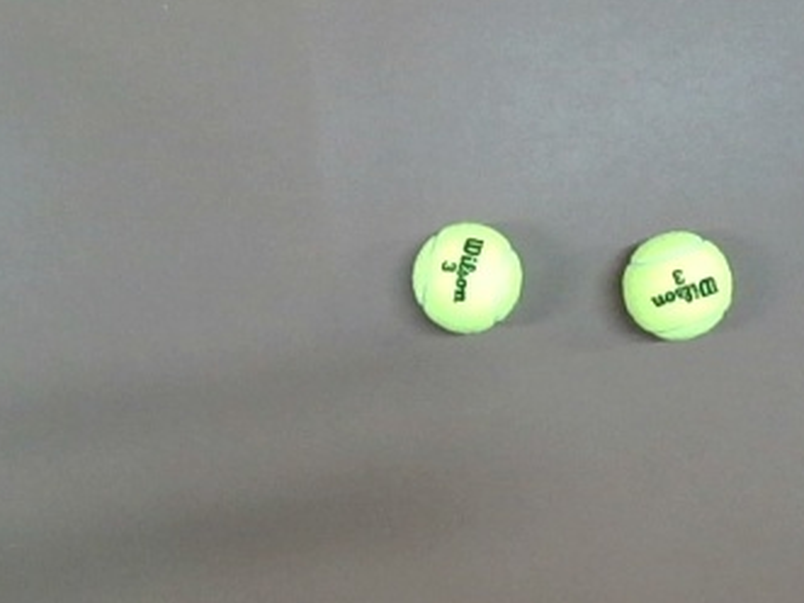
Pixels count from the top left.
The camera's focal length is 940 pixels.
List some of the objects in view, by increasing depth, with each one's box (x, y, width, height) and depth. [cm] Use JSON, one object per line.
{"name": "yellow tennis ball", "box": [413, 224, 109, 109], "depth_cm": 56.8}
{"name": "yellow tennis ball", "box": [622, 231, 112, 109], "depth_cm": 57.2}

